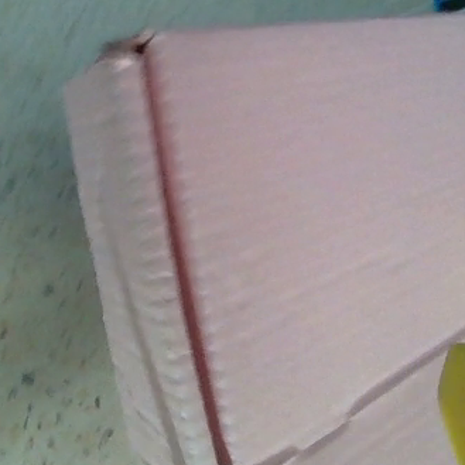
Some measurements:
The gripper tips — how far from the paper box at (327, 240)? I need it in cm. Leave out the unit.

6.1

